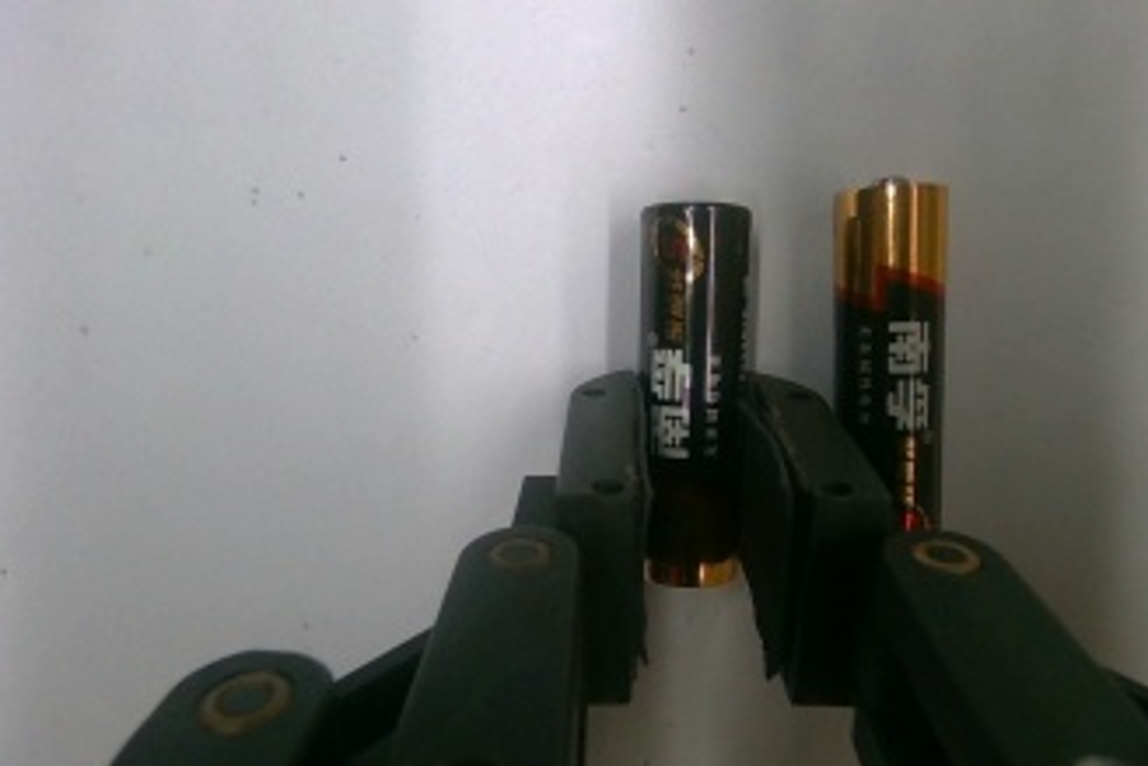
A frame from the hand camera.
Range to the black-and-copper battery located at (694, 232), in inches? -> Roughly 3.1 in.
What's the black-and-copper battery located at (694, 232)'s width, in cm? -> Roughly 1.0 cm.
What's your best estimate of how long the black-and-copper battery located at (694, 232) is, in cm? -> Roughly 4.3 cm.
